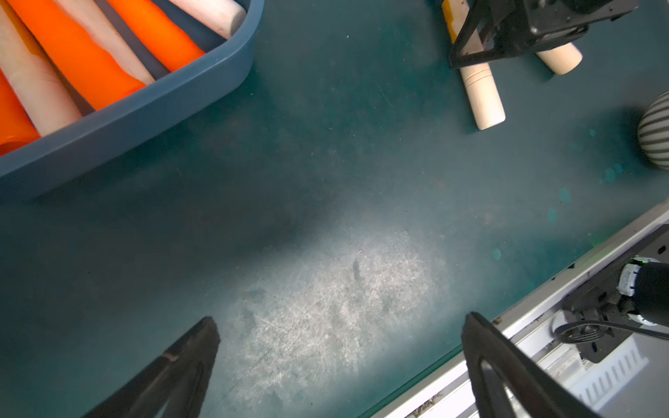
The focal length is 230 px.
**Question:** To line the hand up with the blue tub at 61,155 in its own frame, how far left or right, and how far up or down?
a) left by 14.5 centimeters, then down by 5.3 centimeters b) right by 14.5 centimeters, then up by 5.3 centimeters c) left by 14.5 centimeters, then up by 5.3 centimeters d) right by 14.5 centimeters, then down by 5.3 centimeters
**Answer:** c

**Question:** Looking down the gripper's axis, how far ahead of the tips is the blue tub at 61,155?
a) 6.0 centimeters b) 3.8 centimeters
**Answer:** a

